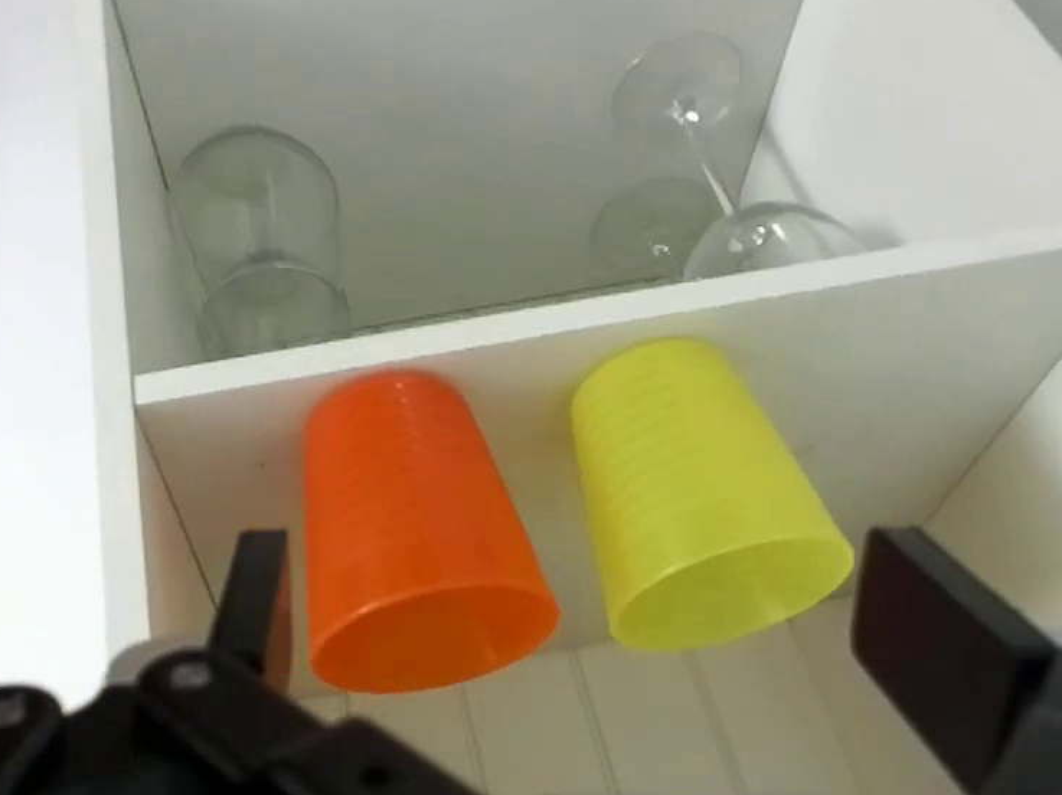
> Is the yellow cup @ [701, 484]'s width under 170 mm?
yes
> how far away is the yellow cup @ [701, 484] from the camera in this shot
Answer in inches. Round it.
roughly 13 in
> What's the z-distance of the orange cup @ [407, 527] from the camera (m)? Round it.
roughly 0.31 m
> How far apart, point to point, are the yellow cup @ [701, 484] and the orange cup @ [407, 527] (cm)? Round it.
roughly 9 cm
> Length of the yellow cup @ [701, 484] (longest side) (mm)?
roughly 103 mm
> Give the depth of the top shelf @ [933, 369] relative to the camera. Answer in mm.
roughly 409 mm
